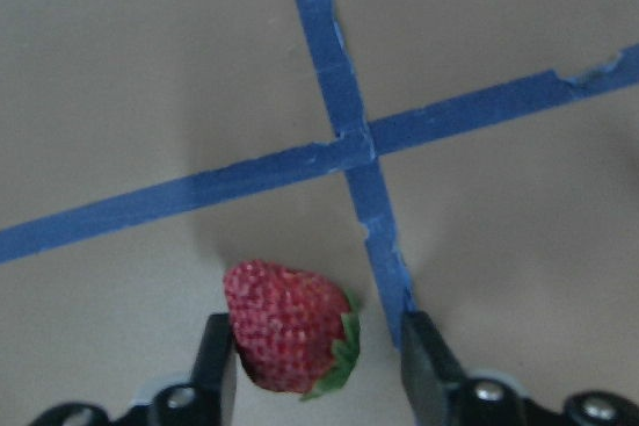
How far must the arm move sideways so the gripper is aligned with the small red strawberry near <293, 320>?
left: 0.8 centimetres
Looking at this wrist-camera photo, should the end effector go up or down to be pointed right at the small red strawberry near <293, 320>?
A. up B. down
A. up
